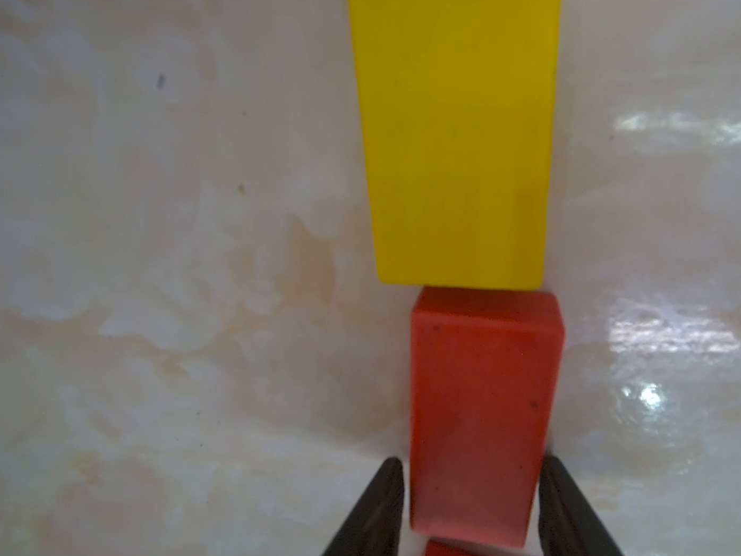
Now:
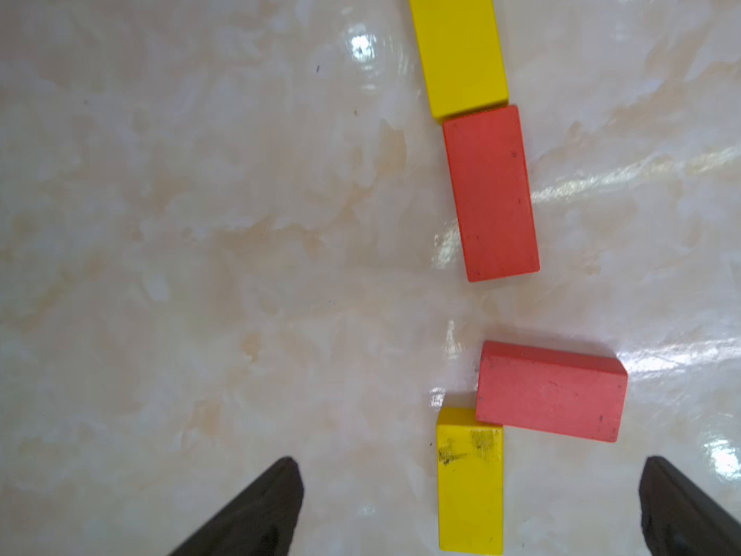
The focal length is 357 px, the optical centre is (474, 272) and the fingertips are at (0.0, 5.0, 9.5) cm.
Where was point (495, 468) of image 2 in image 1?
out of view
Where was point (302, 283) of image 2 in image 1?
[156, 413]
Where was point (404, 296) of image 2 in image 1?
[318, 467]
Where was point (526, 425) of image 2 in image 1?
out of view
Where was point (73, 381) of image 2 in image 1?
out of view
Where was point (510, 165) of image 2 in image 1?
[522, 416]
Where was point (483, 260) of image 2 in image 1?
[438, 515]
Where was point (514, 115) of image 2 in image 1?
[554, 347]
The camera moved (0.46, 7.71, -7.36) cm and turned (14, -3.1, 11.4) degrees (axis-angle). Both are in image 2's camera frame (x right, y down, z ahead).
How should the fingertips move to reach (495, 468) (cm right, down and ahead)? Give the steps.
In image 1: out of view, so can't triangulate
Depth ≈ 15.9 cm
Right of the camera ≈ 1.0 cm
Down from the camera ≈ 8.2 cm
Offset = (right, down, depth) − fingertips = (1.0, 8.2, 15.9) − (0.0, 5.0, 9.5) = (1.0, 3.2, 6.4) cm
If I closed now, would that point be between the fingertips? no
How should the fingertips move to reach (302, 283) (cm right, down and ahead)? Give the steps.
In image 1: (156, 413)
Lens distortion: small
Corrected for the turn = (156, 413) rotated by (-14, 3.1, -11.4) degrees = (188, 586)
Disparity in y = 586 − 283 = 303 px
Pixels from centre = 586 − 272 = 314 px
Depth = (focal length × move down − pixels from centre × move ahead) ÷ disparity = (357 × 7.71 − 314 × (-7.36)) ÷ 303 = (2752.47 − (-2311.04)) ÷ 303 = 5063.51 ÷ 303 = 16.7 cm
Right of the camera = (x − centre x) × depth ÷ focal length = (302 − 474) × 16.7 ÷ 357 = -8.0 cm
Down from the camera = (y − centre y) × depth ÷ focal length = (283 − 272) × 16.7 ÷ 357 = 0.5 cm
Offset = (right, down, depth) − fingertips = (-8.0, 0.5, 16.7) − (0.0, 5.0, 9.5) = (-8.0, -4.5, 7.2) cm
If I closed now, would that point be between the fingertips? no
